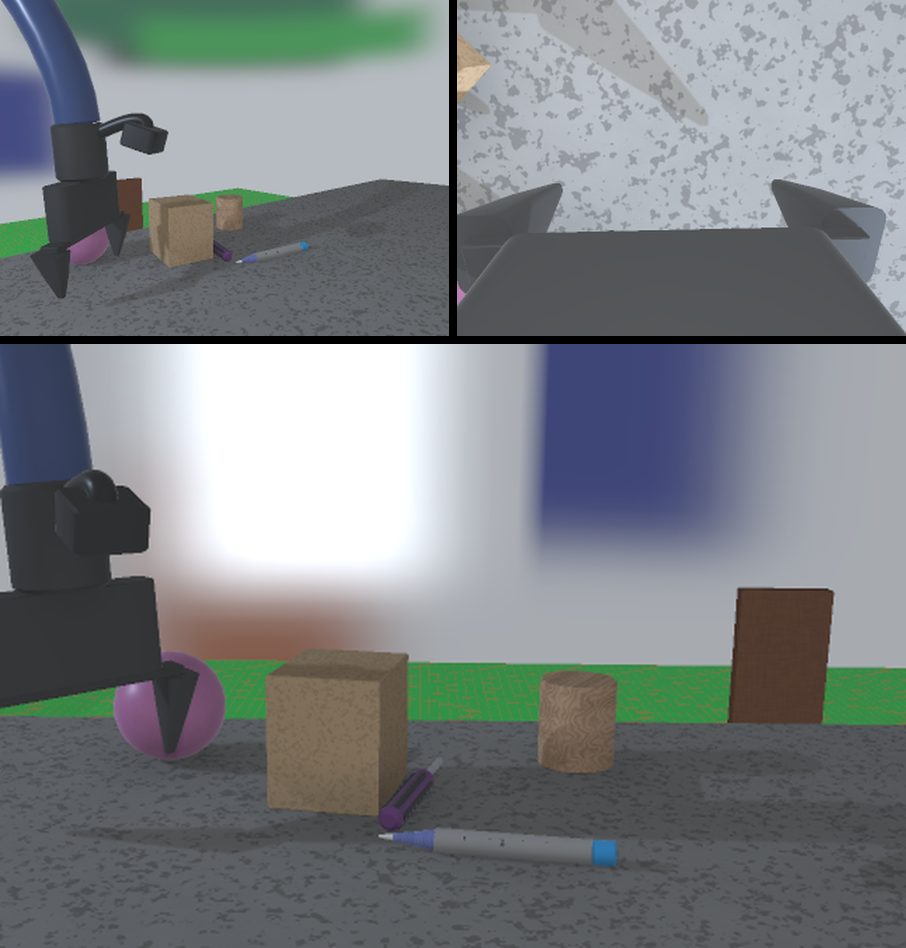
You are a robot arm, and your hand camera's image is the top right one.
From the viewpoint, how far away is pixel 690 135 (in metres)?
0.16

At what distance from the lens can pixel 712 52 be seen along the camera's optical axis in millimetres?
148

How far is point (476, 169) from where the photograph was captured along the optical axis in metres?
0.17

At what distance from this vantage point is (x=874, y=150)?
0.17 meters

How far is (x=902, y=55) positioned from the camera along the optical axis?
0.15 meters

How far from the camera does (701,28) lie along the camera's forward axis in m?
0.14

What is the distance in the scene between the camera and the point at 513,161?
16.9cm

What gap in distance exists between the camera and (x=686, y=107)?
0.16 m

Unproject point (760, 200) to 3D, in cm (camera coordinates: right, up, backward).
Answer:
(4.4, -1.7, -17.8)

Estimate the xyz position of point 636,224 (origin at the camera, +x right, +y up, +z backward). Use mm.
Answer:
(-26, -32, -184)

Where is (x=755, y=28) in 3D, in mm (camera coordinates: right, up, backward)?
(35, 66, -144)

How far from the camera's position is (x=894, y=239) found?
0.614ft
